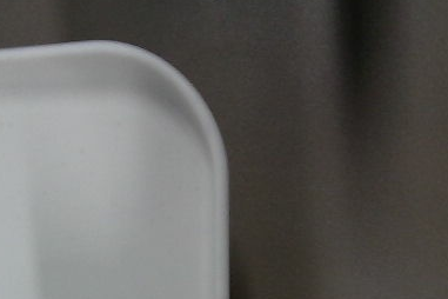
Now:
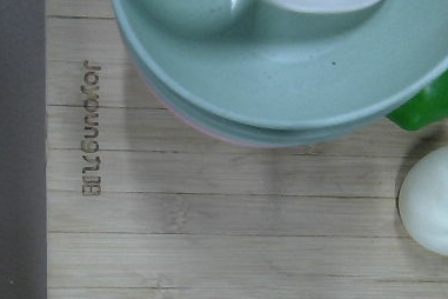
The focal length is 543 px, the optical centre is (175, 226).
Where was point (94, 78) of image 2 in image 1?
out of view
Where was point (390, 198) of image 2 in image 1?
out of view
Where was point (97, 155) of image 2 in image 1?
out of view
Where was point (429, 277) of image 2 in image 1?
out of view
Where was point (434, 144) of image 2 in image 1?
out of view
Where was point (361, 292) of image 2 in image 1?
out of view
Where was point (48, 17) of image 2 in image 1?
out of view
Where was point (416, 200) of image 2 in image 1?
out of view
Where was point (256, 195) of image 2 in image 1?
out of view
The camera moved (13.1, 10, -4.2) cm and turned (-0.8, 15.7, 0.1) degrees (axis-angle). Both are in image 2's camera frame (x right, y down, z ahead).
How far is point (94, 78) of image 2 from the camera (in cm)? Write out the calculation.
Match in image 1: out of view, so can't triangulate
Depth by eye ≈ 28.6 cm
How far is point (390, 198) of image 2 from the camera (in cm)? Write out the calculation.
Match in image 1: out of view, so can't triangulate
Depth by eye ≈ 30.5 cm
